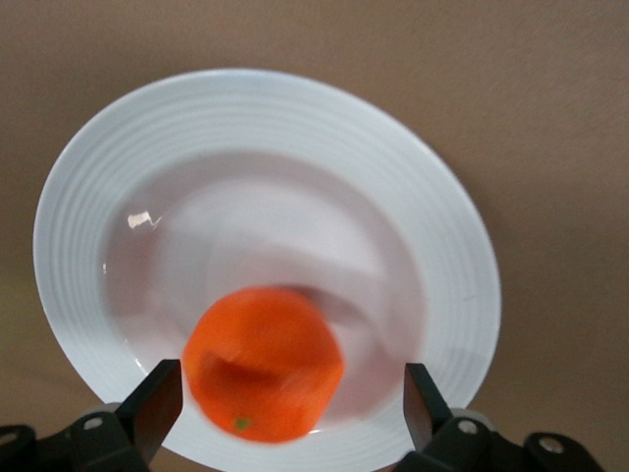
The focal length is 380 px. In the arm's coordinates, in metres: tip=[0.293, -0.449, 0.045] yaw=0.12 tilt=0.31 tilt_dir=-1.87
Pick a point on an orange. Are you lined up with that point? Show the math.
Orange: at (263, 363)
Going straight down, the gripper lands at: (293, 384)
Offset right in the image ≈ -0.009 m
Offset up in the image ≈ 0.018 m
Image right, in the arm's axes = (cos(yaw), sin(yaw)) = (cos(0.12), sin(0.12)) = (0.993, 0.120)
Image up, in the arm's axes = (-sin(yaw), cos(yaw)) = (-0.120, 0.993)
Move = offset right · image right + offset up · image up = -0.009 · (0.993, 0.120) + 0.018 · (-0.120, 0.993) = (-0.011, 0.017) m
New position = tip + move = (0.293, -0.449) + (-0.011, 0.017) = (0.282, -0.432) m
Distance to move = √((-0.011)² + 0.017²) = 0.02025 m
Lined up (within 0.02 m)? 0.02025 ≥ 0.02, so no
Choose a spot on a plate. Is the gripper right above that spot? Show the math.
Plate: at (432, 237)
Going straight down, the gripper lands at: (293, 384)
Offset right in the image ≈ 0.057 m
Offset up in the image ≈ 0.062 m
Image right, in the arm's axes = (cos(yaw), sin(yaw)) = (cos(0.12), sin(0.12)) = (0.993, 0.120)
Image up, in the arm's axes = (-sin(yaw), cos(yaw)) = (-0.120, 0.993)
Move = offset right · image right + offset up · image up = 0.057 · (0.993, 0.120) + 0.062 · (-0.120, 0.993) = (0.049, 0.068) m
New position = tip + move = (0.293, -0.449) + (0.049, 0.068) = (0.342, -0.381) m
Distance to move = √(0.049² + 0.068²) = 0.084 m
Lined up (within 0.02 m)? 0.084 ≥ 0.02, so no
